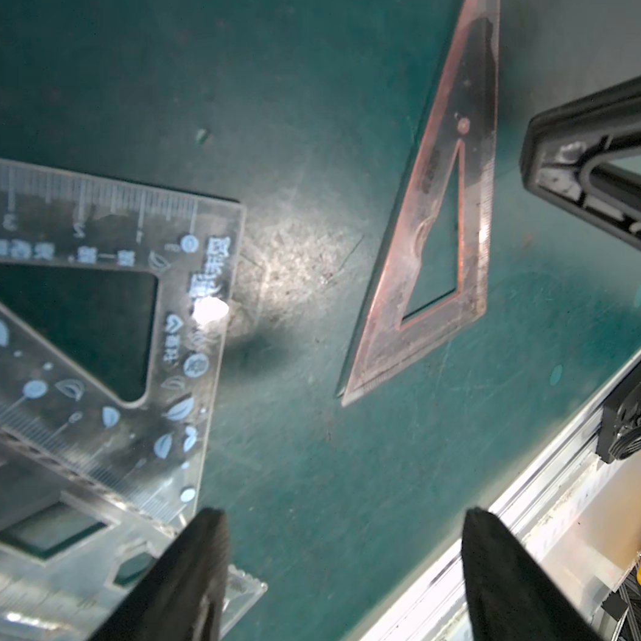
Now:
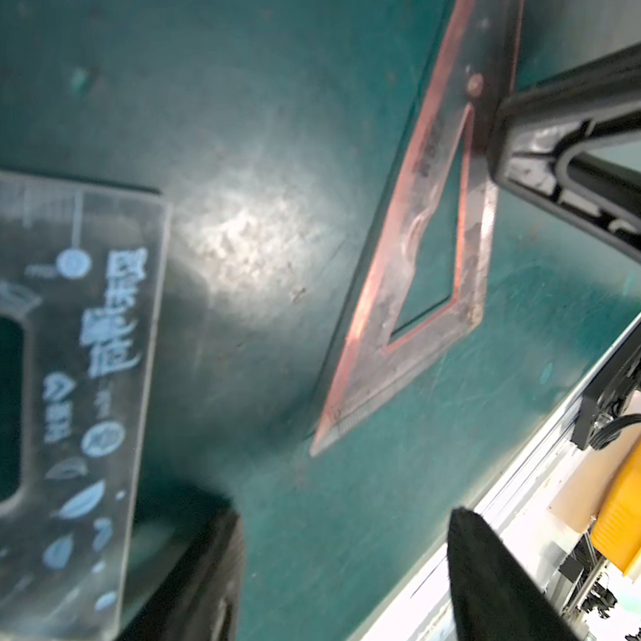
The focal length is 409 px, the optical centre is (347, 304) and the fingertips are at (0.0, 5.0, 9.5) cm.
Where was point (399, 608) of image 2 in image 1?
[421, 591]
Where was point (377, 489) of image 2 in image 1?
[394, 457]
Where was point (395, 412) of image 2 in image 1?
[407, 387]
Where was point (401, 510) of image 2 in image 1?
[417, 484]
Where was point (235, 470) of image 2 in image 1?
[279, 411]
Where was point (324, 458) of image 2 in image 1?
[347, 417]
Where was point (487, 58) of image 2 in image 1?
[472, 106]
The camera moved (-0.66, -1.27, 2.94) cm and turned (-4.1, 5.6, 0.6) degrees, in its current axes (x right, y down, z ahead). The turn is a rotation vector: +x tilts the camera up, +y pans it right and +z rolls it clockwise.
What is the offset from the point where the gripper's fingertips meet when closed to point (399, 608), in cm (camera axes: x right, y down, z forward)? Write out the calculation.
Match in image 1: (421, 591)
Lens distortion: small
Corrected for the turn = (421, 591) rotated by (4.1, -5.6, -0.6) degrees = (381, 546)
Disparity in y = 546 − 608 = -62 px
Pixels from centre = 546 − 304 = 242 px
Depth = (focal length × move down − pixels from centre × move ahead) / disparity = (409 × (-1.27) − 242 × 2.94) / (-62) = (-519.43 − 711.48) / (-62) = -1230.91 / (-62) = 19.9 cm
Right of the camera ≈ 2.5 cm
Down from the camera ≈ 13.9 cm
From the fingertips = (right, down, depth) − fingertips = (2.5, 13.9, 19.9) − (0.0, 5.0, 9.5) = (2.5, 8.9, 10.4) cm
Would the fingertips close on that exact spot? no
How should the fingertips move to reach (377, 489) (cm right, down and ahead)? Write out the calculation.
Match in image 1: (394, 457)
Lens distortion: small
Corrected for the turn = (394, 457) rotated by (4.1, -5.6, -0.6) degrees = (355, 423)
Disparity in y = 423 − 489 = -66 px
Pixels from centre = 423 − 304 = 119 px
Depth = (focal length × move down − pixels from centre × move ahead) / disparity = (409 × (-1.27) − 119 × 2.94) / (-66) = (-519.43 − 349.86) / (-66) = -869.29 / (-66) = 13.2 cm
Right of the camera ≈ 1.0 cm
Down from the camera ≈ 5.6 cm
From the fingertips = (right, down, depth) − fingertips = (1.0, 5.6, 13.2) − (0.0, 5.0, 9.5) = (1.0, 0.6, 3.7) cm
Would the fingertips close on that exact spot? no
